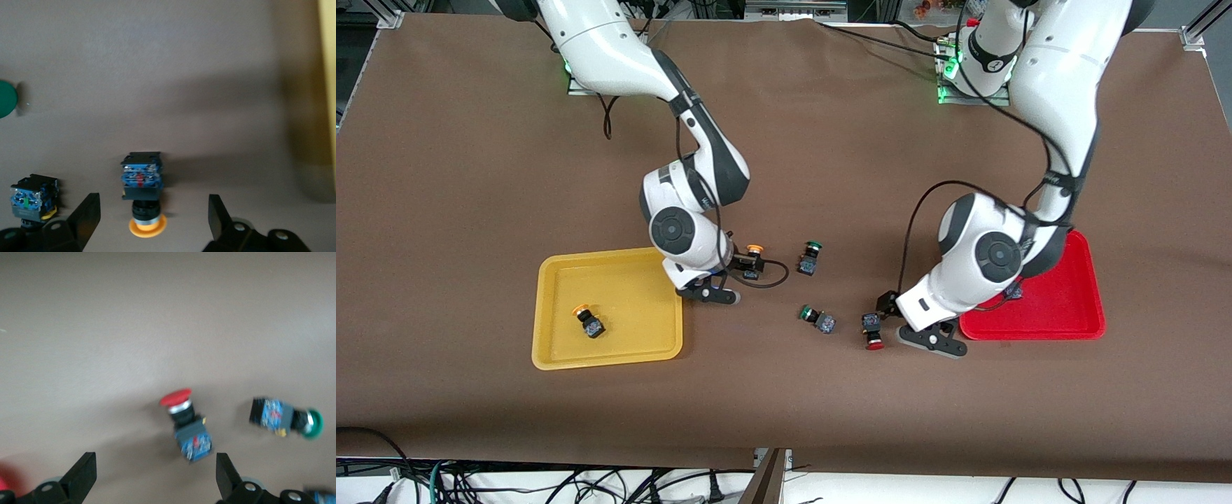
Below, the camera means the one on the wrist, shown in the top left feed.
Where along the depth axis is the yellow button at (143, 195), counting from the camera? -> The camera is 19.3 centimeters from the yellow button at (143, 195).
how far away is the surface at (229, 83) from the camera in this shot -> I'd say 18.2 centimeters.
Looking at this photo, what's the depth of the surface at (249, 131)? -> About 19.1 centimeters from the camera.
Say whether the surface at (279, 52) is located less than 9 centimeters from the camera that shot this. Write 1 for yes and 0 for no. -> 0
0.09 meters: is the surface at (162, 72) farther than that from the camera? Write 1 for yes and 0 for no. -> 1
